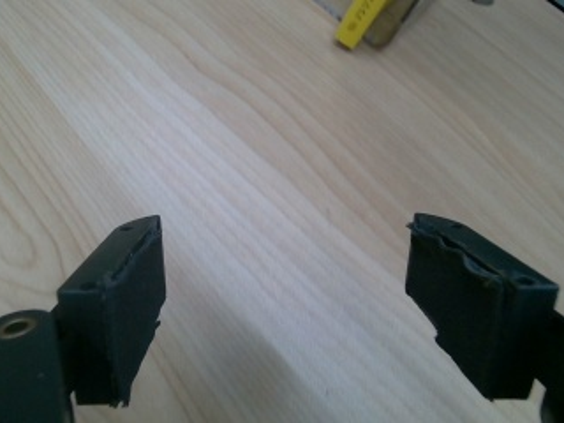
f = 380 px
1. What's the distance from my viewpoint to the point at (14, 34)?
16.5 cm
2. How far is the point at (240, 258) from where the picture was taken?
14.8 cm
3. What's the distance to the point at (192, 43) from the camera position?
19.8 cm
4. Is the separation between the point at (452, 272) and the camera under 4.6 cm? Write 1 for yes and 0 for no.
0
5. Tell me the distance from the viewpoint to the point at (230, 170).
16.6 cm
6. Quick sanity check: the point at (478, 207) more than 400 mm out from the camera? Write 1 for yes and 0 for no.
0
